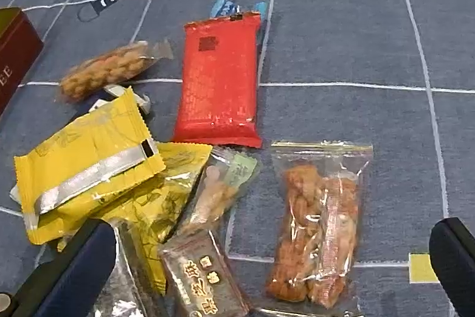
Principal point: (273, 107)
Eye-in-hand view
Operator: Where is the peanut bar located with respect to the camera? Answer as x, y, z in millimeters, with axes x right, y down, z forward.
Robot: (-125, -32, 264)
